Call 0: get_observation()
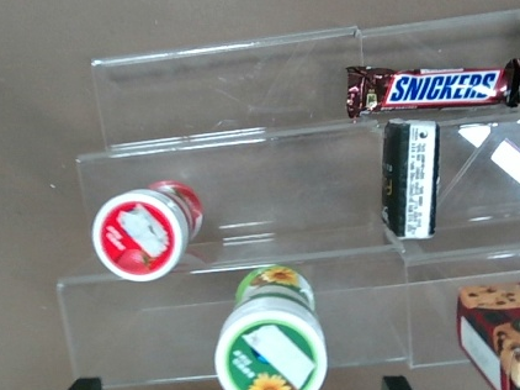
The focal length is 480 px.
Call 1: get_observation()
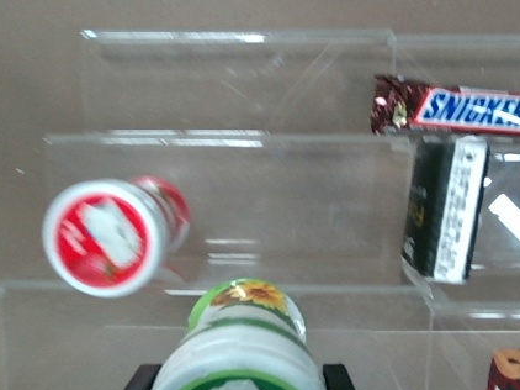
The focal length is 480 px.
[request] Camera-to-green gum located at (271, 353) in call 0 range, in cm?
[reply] approximately 22.4 cm
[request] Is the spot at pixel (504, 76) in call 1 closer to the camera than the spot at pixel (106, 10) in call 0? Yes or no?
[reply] yes
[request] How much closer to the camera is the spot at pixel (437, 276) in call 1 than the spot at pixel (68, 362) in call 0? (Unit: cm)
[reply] 23.8 cm
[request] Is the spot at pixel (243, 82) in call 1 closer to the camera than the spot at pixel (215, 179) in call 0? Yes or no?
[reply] yes
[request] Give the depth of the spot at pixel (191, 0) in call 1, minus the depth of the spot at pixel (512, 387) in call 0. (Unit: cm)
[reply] 15.7 cm
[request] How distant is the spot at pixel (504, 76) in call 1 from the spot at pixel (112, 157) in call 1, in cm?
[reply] approximately 32.1 cm
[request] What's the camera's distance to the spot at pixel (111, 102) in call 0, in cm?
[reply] approximately 44.8 cm
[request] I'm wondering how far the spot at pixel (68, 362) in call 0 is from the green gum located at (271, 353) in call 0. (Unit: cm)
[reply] approximately 34.4 cm
